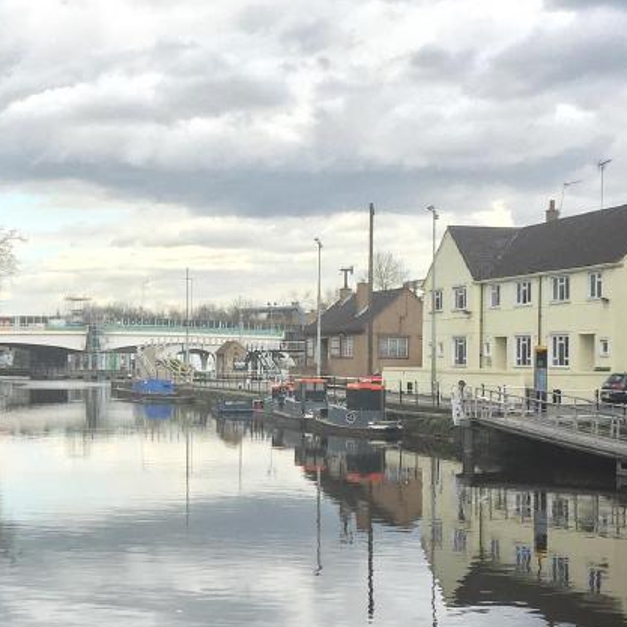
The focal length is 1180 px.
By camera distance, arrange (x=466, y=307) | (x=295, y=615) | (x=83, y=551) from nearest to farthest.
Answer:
(x=295, y=615), (x=83, y=551), (x=466, y=307)

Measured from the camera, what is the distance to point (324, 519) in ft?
102

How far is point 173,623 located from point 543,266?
47643 mm

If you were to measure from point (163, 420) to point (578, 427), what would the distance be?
41212 mm

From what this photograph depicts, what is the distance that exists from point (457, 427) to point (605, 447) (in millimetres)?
13326

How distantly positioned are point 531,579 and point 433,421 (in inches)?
1277

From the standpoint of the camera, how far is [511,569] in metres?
24.2

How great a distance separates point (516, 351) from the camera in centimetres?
6508

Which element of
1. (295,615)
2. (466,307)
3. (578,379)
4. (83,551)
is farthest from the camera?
(466,307)

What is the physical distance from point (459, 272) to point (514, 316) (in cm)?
688

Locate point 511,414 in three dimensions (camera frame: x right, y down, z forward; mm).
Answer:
(7977, 4044, 48143)

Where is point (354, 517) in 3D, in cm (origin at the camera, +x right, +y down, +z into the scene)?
(107, 539, 3152)

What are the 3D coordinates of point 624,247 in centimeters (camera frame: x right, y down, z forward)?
(1494, -319, 5736)

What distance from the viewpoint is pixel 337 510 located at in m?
33.0

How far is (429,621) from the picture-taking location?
62.5 ft

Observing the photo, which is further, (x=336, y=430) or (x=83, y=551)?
(x=336, y=430)

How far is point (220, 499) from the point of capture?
34807 millimetres

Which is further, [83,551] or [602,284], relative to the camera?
[602,284]

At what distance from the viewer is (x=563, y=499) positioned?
35.8 m

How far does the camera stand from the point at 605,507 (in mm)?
33745

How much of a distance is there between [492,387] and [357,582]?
41663 mm

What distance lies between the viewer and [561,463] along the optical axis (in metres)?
46.1

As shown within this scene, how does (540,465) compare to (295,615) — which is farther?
(540,465)
